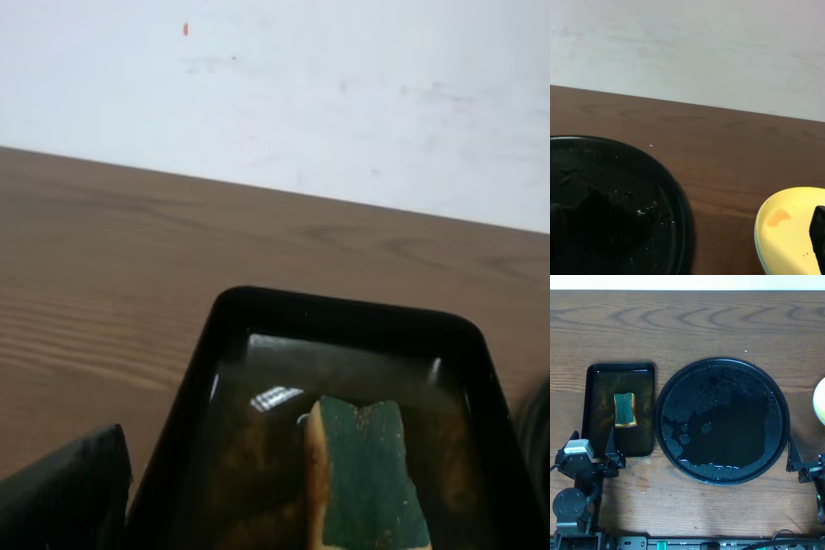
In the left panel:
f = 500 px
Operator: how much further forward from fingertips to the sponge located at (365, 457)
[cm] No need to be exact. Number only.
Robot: 12
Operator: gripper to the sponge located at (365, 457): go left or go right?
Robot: right
